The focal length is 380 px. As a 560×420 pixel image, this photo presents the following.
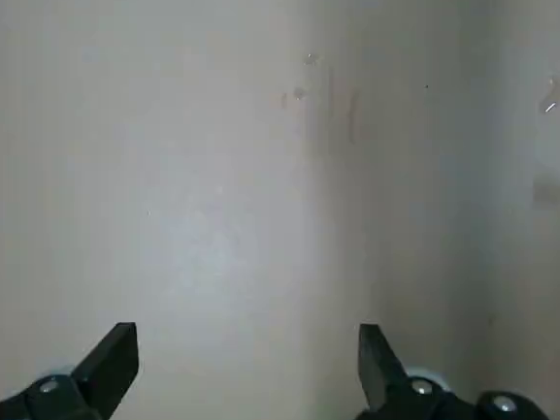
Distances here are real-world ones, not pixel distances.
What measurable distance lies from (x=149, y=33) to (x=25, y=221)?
346 millimetres

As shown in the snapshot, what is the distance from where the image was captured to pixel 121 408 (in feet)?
2.038

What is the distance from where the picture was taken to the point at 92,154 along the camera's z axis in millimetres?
559

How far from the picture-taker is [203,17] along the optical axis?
0.530 metres

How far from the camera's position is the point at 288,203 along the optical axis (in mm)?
574

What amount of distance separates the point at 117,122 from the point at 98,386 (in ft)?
1.684

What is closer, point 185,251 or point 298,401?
point 185,251

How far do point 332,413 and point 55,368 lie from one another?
465 millimetres

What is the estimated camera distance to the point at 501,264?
59.0 centimetres

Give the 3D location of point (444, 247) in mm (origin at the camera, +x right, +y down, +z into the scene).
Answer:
(254, 58, 586)

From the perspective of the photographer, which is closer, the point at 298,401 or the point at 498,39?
the point at 498,39

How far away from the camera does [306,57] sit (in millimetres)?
541

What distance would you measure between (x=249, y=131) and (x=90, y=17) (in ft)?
0.915

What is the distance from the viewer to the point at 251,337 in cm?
60.4

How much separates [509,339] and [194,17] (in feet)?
2.262

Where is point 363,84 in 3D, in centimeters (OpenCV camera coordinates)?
(12.1, -18.2, 54.9)

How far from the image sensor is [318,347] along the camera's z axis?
607mm

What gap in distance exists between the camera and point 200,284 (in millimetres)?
591

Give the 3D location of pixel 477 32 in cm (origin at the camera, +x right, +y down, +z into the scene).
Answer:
(28.1, -25.4, 53.7)

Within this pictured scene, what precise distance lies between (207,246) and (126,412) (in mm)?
321

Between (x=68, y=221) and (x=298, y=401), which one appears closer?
(x=68, y=221)
